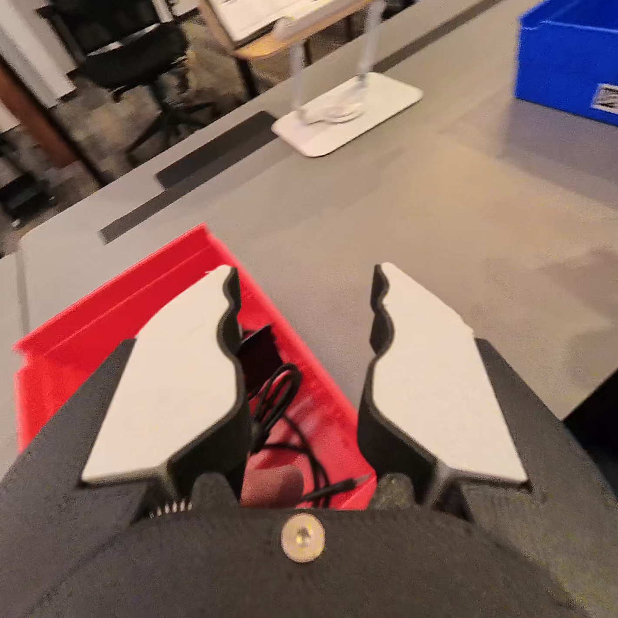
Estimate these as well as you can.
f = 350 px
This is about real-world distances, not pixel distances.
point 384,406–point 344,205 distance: 43 cm
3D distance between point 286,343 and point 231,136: 54 cm
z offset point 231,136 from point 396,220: 22 cm
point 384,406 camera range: 7 cm
